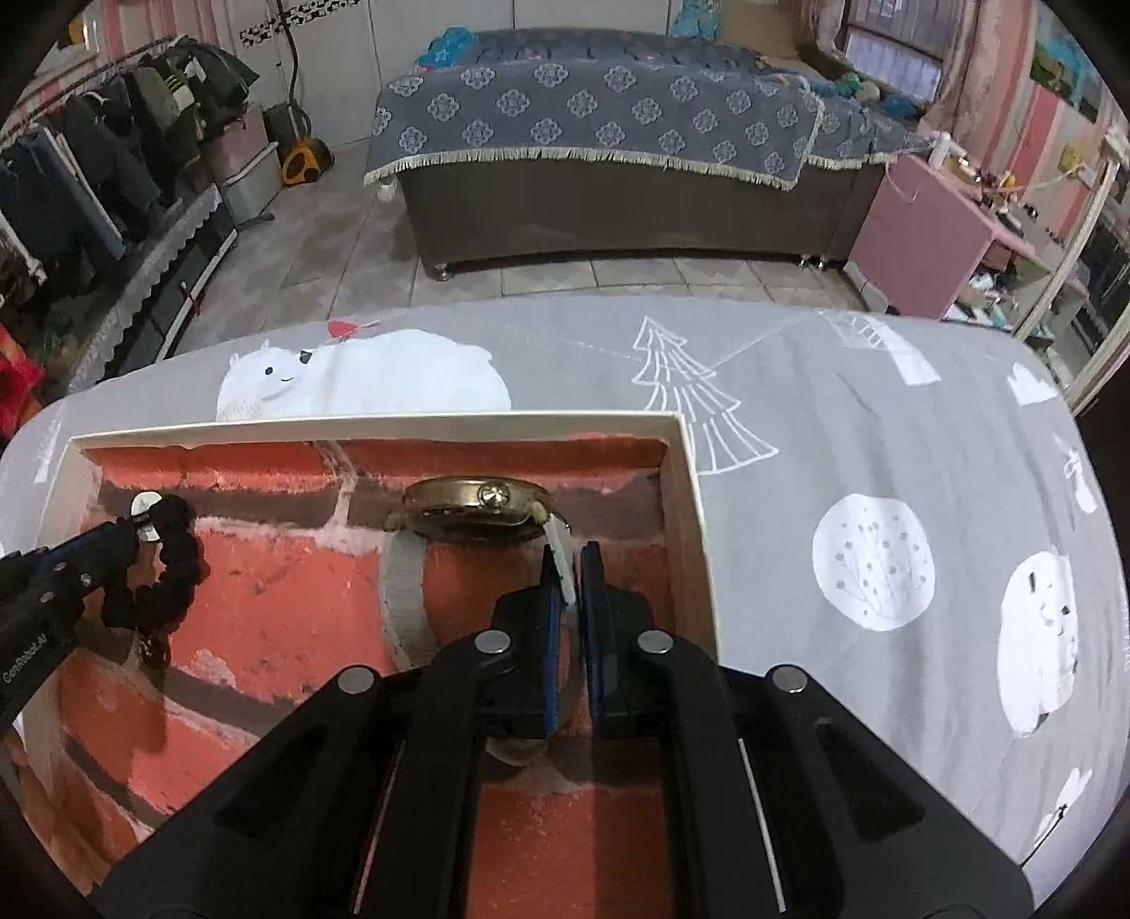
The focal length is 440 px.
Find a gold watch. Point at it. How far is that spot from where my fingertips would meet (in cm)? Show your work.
Where the fingertips would meet: pixel (567, 570), depth ≈ 12.9 cm
Gold watch: pixel (474, 505), depth ≈ 10.5 cm
Forward = object depth − fingertip depth = 10.5 − 12.9 = -2.4 cm
Right of the fingertips ≈ -2.3 cm
Down from the fingertips ≈ -2.3 cm
Total distance = √(forward² + right² + down²) = √((-2.4)² + (-2.3)² + (-2.3)²) = 4.0 cm
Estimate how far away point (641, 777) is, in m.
0.10
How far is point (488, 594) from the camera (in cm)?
13.1
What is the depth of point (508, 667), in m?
0.07
